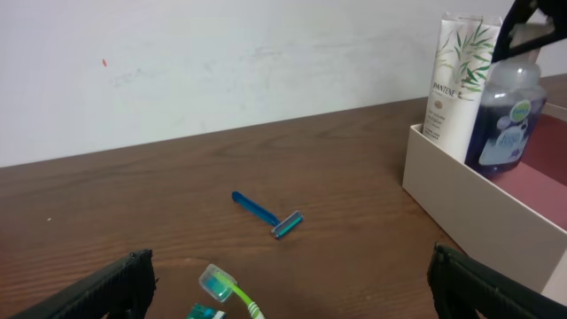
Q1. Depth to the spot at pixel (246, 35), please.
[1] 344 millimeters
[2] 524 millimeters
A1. [2]

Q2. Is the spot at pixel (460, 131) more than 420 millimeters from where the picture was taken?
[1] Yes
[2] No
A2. [2]

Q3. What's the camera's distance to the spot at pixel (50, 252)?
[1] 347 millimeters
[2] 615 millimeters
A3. [1]

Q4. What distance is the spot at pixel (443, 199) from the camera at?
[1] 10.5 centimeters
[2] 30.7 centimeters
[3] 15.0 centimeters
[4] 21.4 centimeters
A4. [2]

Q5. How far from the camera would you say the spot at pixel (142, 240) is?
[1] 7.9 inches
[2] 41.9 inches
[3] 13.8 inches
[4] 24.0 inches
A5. [3]

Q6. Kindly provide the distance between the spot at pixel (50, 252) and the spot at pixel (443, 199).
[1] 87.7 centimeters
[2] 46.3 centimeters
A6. [2]

